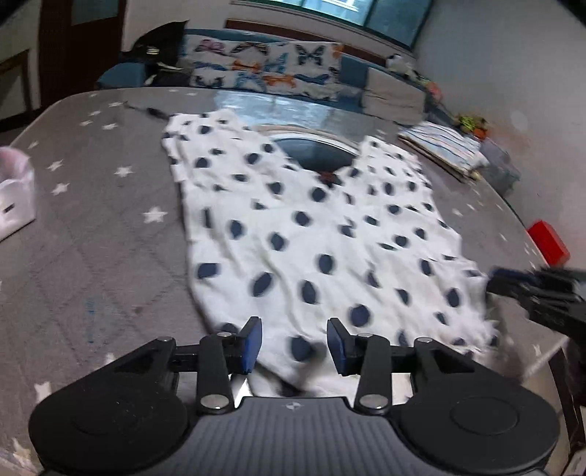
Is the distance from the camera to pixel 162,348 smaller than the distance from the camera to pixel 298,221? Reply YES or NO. YES
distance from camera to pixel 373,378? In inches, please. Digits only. 3
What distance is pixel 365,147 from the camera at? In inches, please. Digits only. 19
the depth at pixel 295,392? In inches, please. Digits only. 7
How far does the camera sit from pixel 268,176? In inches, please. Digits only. 13
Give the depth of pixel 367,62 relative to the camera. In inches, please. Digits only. 70
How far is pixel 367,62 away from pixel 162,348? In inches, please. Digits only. 96
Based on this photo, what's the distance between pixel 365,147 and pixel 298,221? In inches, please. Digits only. 11
